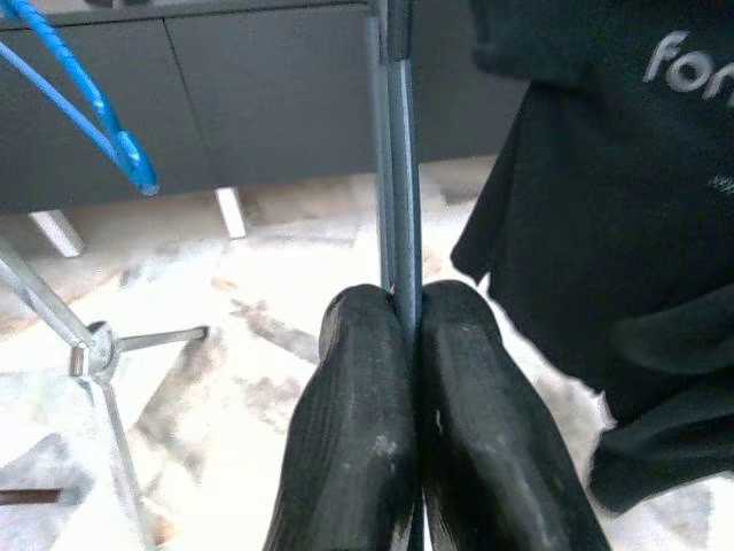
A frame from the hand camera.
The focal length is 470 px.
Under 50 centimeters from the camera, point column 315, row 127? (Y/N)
N
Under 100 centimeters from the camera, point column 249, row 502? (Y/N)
Y
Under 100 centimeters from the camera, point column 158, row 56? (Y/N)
Y
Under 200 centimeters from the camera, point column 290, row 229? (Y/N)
Y
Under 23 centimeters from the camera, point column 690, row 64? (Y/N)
N
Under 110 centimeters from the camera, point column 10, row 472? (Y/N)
Y
